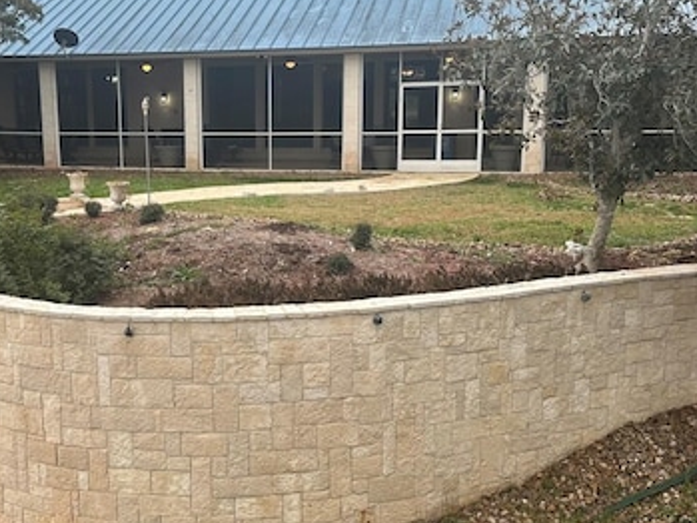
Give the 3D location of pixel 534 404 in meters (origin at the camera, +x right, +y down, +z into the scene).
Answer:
(1.58, 1.23, 7.68)

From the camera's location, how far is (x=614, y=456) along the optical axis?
805 centimetres

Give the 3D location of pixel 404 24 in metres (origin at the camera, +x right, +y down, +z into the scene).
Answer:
(1.19, -5.21, 19.00)

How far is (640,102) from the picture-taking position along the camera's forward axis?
8595 millimetres

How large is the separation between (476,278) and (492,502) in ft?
6.50

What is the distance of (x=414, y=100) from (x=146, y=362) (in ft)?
46.8

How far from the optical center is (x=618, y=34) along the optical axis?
8467 millimetres

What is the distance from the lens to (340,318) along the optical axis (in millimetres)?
6691

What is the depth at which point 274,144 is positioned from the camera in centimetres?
2059

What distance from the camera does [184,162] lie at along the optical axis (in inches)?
815

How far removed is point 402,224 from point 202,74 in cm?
999

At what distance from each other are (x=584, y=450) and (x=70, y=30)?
1723cm

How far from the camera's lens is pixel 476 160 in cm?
1951

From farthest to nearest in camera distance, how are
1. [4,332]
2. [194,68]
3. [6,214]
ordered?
[194,68] > [6,214] > [4,332]

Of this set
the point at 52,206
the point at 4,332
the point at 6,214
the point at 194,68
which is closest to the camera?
the point at 4,332

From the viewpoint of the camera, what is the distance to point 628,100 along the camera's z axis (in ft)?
27.8

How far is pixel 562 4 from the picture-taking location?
29.0 ft

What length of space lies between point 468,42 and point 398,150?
33.6 feet

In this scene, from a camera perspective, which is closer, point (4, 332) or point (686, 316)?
point (4, 332)

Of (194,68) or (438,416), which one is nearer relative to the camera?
(438,416)

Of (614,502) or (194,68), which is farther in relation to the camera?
(194,68)

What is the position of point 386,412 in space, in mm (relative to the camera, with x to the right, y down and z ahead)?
(290, 1209, 6965)

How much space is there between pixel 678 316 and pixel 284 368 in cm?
404
